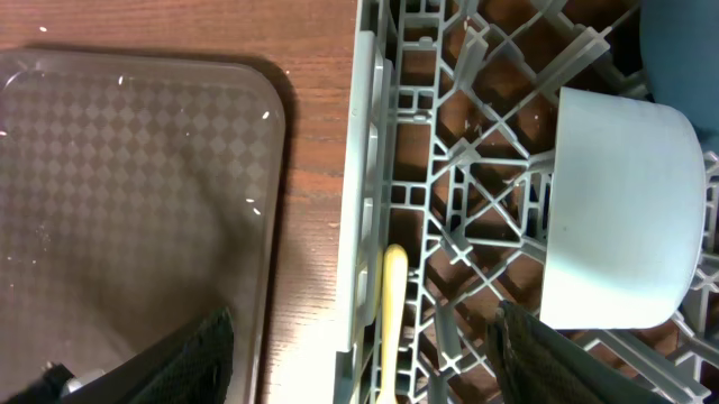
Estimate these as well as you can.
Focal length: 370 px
how far the yellow spoon seen at x=396, y=269 from gripper fingers
Answer in centimeters. No need to be exact. Tell me briefly.
The separation between the fingertips and the yellow spoon seen at x=396, y=269 measures 15 cm.
